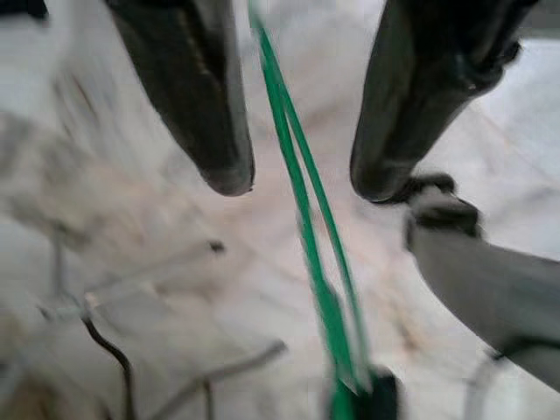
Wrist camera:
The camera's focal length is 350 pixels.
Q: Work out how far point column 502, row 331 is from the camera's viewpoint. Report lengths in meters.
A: 0.258 m
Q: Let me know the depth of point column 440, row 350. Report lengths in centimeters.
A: 94.7 cm
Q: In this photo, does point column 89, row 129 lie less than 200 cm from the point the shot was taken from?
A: yes
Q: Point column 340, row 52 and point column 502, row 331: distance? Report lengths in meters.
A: 0.593 m
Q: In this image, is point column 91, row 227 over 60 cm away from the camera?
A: yes
